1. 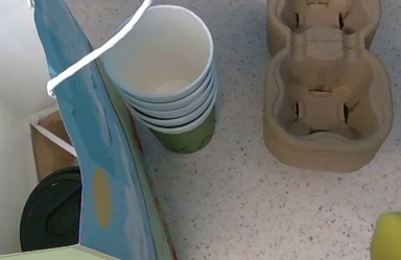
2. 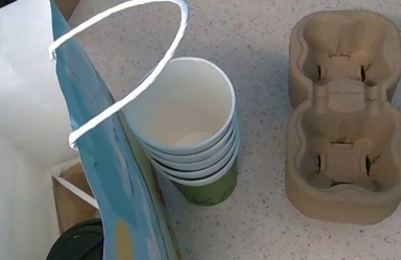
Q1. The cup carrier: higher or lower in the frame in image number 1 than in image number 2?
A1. higher

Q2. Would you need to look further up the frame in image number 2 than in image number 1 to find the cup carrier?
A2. no

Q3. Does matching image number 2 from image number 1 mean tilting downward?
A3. no

